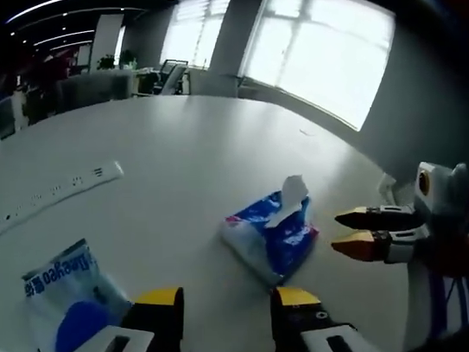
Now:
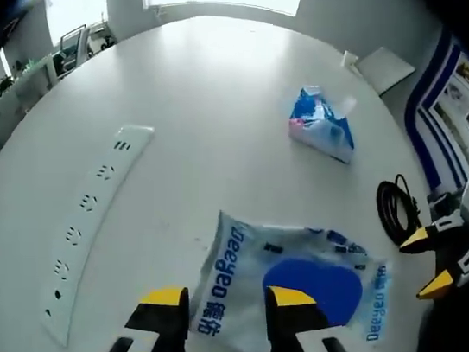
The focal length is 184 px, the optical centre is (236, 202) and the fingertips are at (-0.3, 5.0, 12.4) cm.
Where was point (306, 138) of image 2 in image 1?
[228, 237]
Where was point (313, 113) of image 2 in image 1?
[263, 218]
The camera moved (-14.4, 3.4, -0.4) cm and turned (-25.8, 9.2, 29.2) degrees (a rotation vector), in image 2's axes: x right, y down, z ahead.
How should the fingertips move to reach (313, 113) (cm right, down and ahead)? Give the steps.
In image 1: (263, 218)
Lens distortion: too large to triangulate
Depth by eye: about 22.0 cm
Right of the camera: about 10.9 cm
Down from the camera: about -12.4 cm
Offset = (right, down, depth) - fingertips = (10.9, -12.4, 22.0) - (-0.3, 5.0, 12.4) = (11.2, -17.4, 9.6) cm
Is that point where the fingertips would close? no
